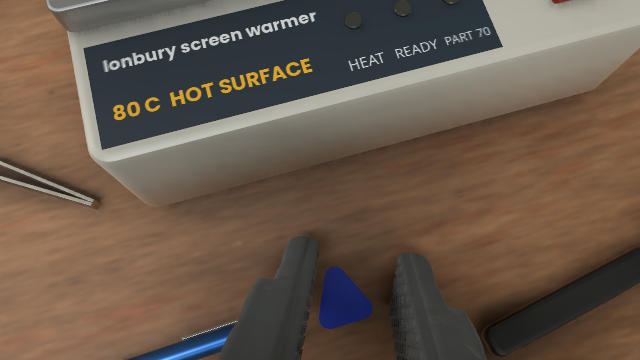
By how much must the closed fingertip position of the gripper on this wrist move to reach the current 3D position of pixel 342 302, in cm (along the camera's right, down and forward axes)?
(-0.5, 1.1, 0.3)

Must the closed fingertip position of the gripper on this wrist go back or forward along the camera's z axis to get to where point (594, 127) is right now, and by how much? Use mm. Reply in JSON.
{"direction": "forward", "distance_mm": 27}

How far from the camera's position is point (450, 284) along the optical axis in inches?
8.32

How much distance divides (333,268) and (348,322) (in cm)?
2.1

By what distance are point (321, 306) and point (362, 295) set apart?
16 mm

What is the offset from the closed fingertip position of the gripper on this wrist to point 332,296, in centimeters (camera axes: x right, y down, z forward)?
(-0.8, 0.9, 0.4)

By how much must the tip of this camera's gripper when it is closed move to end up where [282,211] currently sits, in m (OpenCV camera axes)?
(-0.028, -0.023, 0.014)

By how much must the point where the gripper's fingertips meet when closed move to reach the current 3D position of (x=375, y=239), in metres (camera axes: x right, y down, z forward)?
(0.009, -0.012, 0.012)

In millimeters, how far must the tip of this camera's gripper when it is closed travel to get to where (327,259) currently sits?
14

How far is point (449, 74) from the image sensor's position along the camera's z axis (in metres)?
0.172

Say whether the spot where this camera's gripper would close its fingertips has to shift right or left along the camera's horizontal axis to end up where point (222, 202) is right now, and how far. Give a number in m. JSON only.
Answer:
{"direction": "left", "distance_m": 0.053}

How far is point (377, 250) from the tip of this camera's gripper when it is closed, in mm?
16

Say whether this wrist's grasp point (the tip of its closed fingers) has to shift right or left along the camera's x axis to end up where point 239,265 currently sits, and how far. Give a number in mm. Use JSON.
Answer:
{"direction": "left", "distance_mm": 45}

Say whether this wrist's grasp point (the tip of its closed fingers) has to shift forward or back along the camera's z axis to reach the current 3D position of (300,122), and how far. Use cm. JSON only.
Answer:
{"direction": "back", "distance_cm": 3.2}

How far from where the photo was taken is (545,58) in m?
0.180

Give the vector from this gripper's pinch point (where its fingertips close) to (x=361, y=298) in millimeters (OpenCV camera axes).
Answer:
(3, 10, 4)

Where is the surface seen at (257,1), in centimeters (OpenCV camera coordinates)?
(-2.1, -5.9, 17.8)

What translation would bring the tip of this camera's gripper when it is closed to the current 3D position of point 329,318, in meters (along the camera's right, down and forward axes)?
(-0.010, 0.017, 0.001)

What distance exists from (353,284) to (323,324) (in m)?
0.019

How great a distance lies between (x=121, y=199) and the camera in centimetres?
22.0
